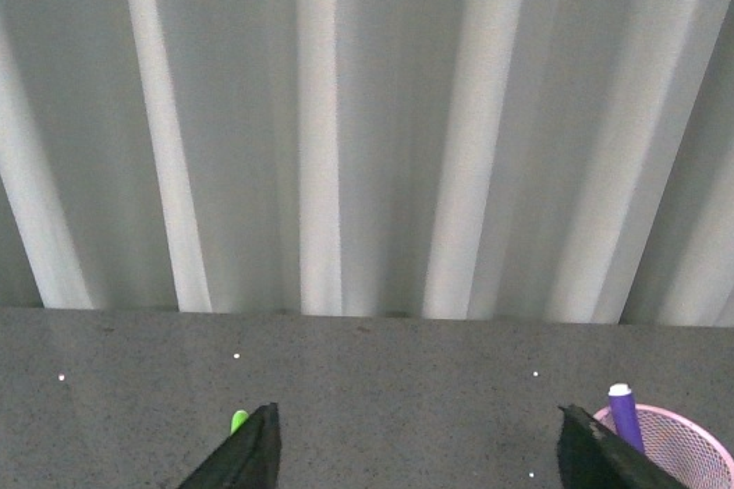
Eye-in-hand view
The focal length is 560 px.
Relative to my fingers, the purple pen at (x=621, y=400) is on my right.
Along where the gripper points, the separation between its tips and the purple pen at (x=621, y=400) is 216 millimeters.
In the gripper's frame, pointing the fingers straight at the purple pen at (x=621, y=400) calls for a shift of 166 millimeters right and 170 millimeters down.
